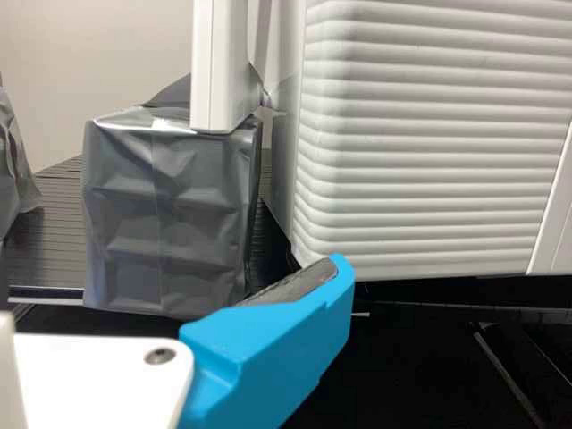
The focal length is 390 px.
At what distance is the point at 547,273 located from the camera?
0.213m

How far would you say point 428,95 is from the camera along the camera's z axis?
0.574ft

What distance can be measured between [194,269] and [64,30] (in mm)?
732

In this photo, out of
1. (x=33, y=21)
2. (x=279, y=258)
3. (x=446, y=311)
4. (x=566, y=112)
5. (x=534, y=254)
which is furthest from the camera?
(x=33, y=21)

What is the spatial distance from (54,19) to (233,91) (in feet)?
2.447

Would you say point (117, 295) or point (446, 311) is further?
point (446, 311)

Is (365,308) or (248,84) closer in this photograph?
(248,84)

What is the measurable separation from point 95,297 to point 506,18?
25.0 cm

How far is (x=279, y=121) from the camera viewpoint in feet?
0.848

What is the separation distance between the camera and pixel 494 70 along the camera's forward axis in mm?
173

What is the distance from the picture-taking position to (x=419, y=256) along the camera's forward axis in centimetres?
20.1

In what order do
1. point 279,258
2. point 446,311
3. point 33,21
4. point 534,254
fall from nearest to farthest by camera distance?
point 534,254 < point 446,311 < point 279,258 < point 33,21

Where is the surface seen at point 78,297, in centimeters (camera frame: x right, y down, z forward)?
(-13.8, 5.5, 26.3)

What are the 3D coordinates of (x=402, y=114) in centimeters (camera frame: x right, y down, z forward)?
(5.3, -4.5, 17.7)

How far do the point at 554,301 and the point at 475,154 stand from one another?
15.7cm

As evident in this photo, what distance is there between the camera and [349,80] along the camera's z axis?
0.169 m

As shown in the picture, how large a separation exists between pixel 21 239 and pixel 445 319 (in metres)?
0.344

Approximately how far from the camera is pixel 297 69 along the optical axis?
0.204 metres

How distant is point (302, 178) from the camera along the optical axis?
203 mm

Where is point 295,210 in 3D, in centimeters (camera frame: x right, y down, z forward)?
(0.5, -0.3, 21.8)

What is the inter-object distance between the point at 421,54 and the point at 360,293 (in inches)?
6.34

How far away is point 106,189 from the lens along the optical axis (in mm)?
205

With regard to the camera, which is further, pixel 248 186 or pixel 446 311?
pixel 446 311
